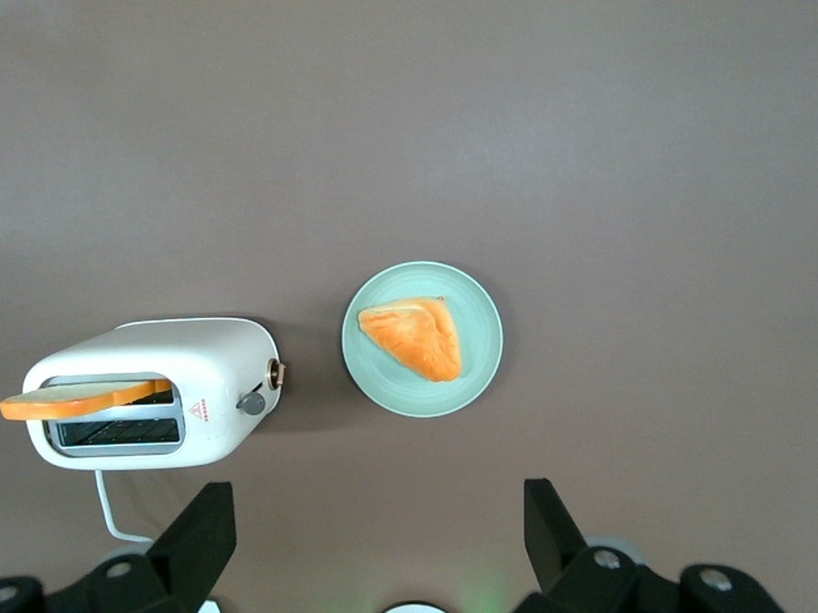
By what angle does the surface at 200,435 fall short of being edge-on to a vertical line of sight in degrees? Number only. 89
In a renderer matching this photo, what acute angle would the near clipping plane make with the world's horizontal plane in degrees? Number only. 11
